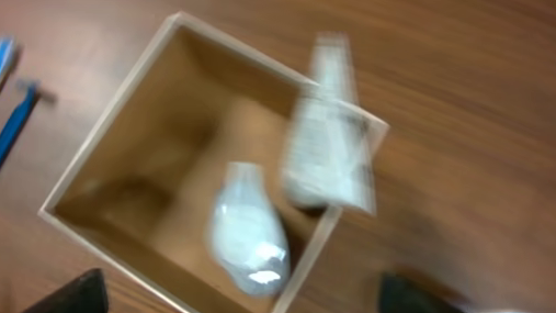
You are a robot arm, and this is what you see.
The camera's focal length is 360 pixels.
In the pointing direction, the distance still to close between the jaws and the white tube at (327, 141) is 9 cm.
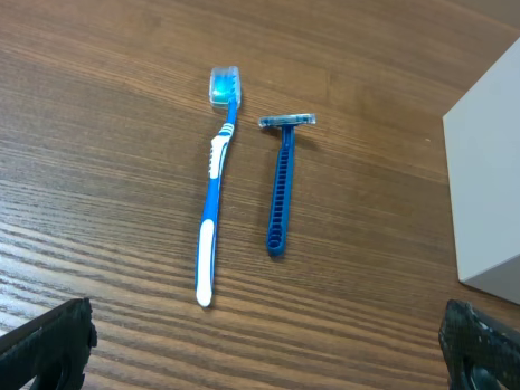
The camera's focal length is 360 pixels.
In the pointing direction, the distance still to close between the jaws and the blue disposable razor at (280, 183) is 16 cm.
